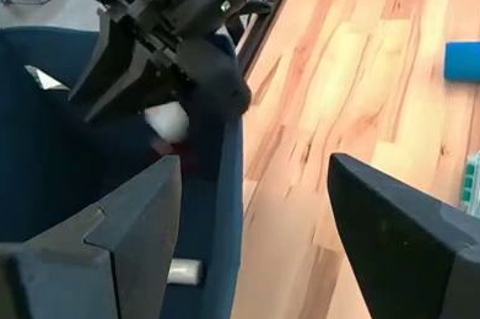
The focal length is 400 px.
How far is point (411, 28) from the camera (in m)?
0.589
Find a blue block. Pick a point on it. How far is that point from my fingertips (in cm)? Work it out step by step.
Where the fingertips would meet: pixel (258, 173), depth ~ 11.0 cm
Blue block: pixel (468, 54), depth ~ 48.8 cm
Ahead = object depth - fingertip depth = 48.8 - 11.0 = 37.8 cm
Right of the fingertips ~ 29.5 cm
Down from the fingertips ~ -8.0 cm
Distance = sqrt(ahead**2 + right**2 + down**2) = sqrt(37.8**2 + 29.5**2 + (-8.0)**2) = 48.6 cm
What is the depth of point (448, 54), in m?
0.501
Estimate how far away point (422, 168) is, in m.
0.461
